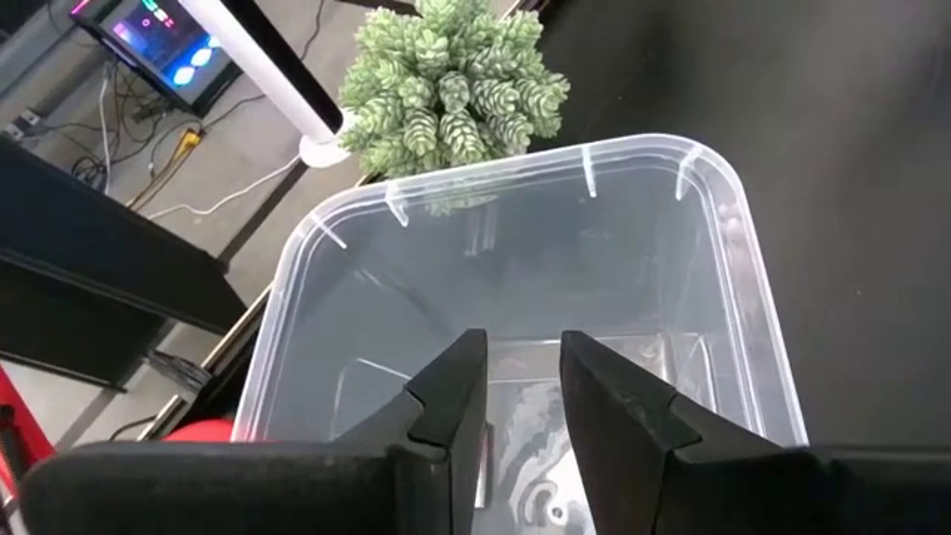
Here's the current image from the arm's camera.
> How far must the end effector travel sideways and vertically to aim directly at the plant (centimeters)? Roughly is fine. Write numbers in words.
three centimetres to the left; six centimetres up
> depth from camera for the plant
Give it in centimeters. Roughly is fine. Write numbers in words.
twenty-eight centimetres
